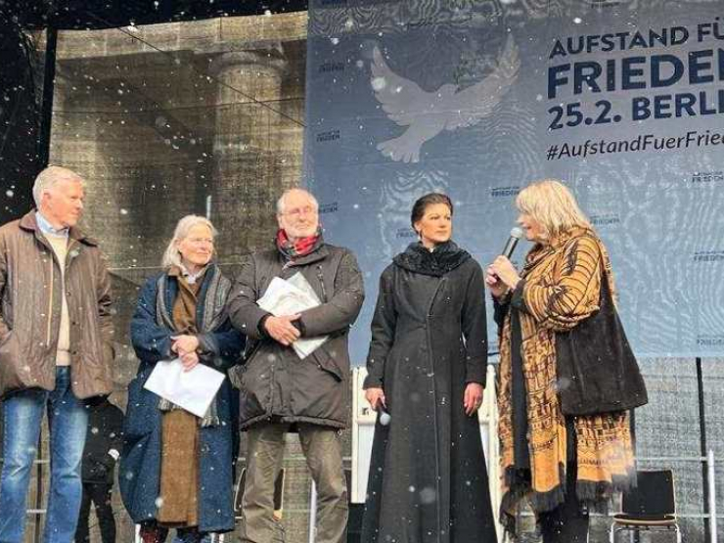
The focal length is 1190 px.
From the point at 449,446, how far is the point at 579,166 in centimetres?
282

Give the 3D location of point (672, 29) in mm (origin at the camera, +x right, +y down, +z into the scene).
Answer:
(1709, -1330, 6569)

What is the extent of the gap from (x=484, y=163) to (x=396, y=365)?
276 cm

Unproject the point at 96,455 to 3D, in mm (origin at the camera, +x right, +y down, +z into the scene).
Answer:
(-1480, 1025, 6625)

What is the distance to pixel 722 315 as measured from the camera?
621 cm

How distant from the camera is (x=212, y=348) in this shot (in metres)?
4.45

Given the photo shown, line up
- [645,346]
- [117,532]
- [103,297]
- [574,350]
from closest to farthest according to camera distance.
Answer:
[574,350]
[103,297]
[645,346]
[117,532]

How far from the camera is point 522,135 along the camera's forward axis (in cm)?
673

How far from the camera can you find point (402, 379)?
13.8ft

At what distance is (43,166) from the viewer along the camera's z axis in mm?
7593

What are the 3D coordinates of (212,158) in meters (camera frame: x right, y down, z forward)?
(-0.96, -0.72, 7.63)

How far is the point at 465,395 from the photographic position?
421cm

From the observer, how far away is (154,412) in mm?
4478

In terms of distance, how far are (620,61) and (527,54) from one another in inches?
20.8

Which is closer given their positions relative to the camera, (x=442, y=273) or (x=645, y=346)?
(x=442, y=273)

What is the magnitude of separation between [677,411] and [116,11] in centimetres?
432

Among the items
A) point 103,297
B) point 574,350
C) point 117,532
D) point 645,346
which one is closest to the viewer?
point 574,350

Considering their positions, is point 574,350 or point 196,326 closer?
point 574,350

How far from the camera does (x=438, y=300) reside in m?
4.29

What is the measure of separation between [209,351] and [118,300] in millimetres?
3273

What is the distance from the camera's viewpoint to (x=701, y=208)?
20.8 feet

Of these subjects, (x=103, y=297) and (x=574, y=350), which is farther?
(x=103, y=297)

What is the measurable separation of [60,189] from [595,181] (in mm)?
3271
